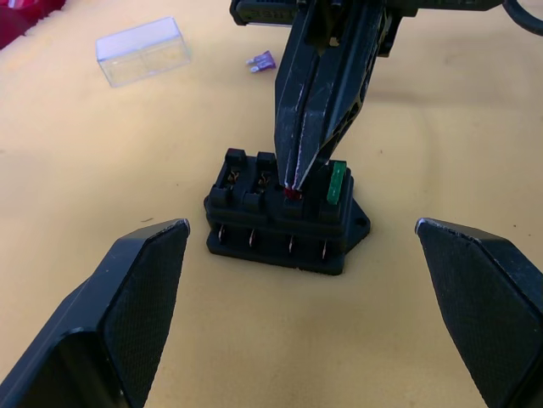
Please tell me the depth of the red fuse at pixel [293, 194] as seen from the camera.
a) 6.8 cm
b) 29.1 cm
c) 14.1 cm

c)

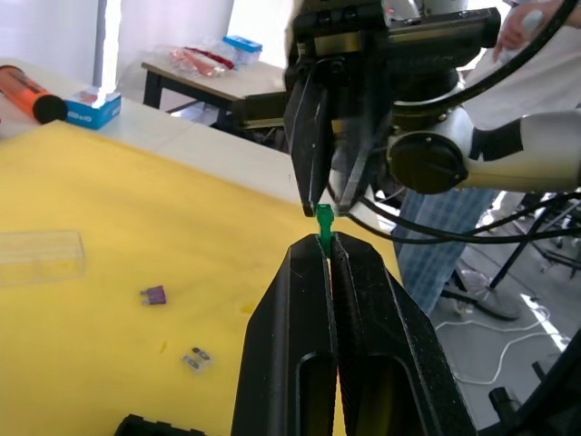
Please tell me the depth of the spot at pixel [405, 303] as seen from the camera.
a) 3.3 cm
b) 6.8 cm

b)

